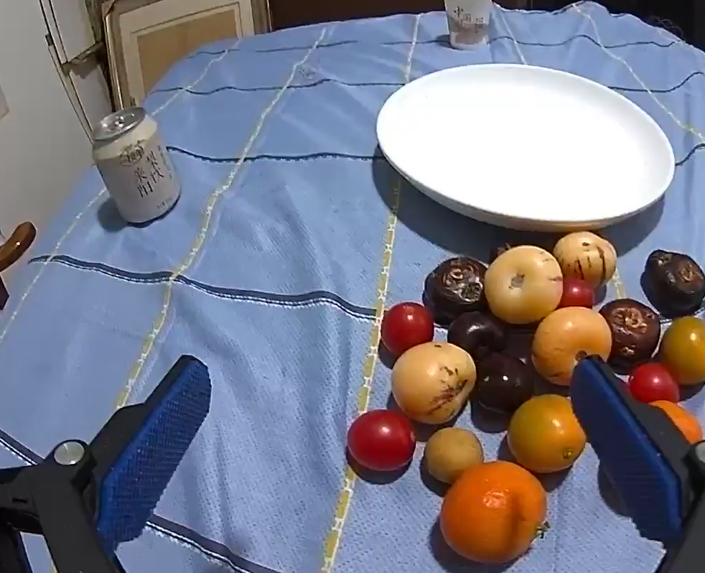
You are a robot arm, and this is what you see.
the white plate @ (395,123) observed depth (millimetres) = 361
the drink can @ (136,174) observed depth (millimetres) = 330
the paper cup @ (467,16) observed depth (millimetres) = 500
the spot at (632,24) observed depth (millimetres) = 569
